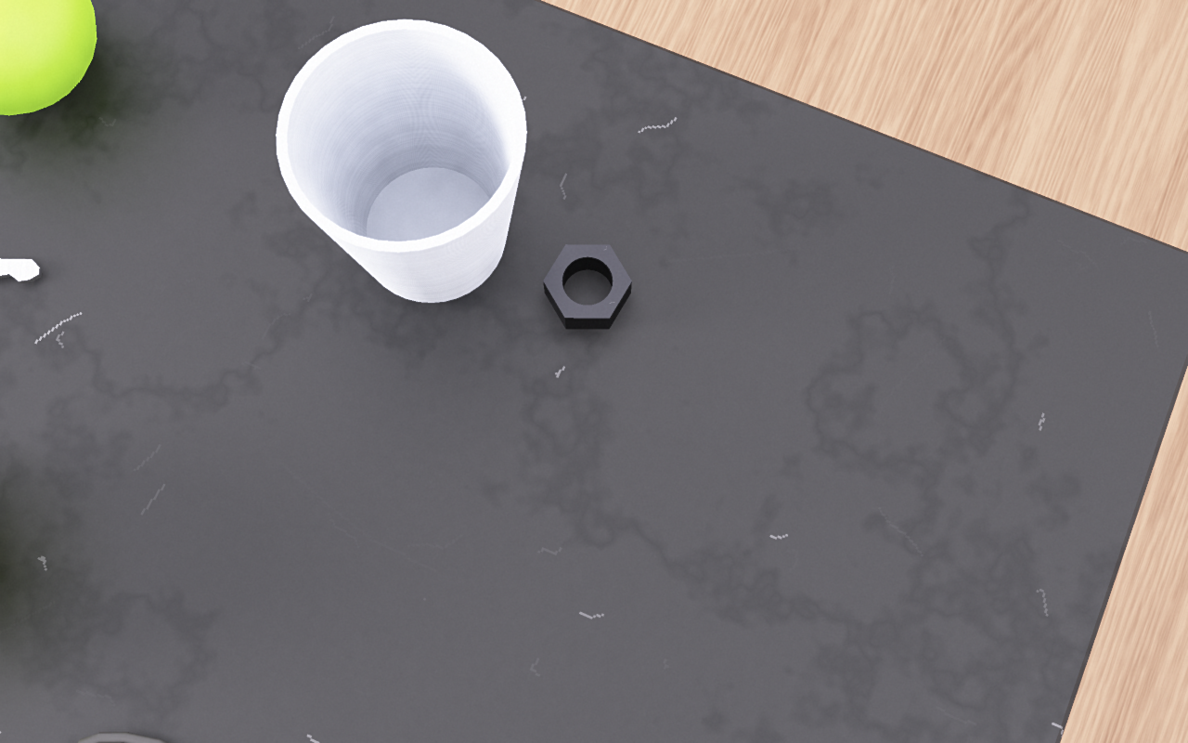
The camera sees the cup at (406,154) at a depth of 497 mm.
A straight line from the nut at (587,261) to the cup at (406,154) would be 72 mm long.
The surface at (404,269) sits 442 mm from the camera.
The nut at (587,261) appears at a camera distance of 494 mm.
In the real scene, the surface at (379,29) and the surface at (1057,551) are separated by 272 mm, point to point.
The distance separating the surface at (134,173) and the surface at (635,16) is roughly 905 mm.
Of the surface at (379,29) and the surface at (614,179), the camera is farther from the surface at (614,179).
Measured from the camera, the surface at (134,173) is 512 mm away.
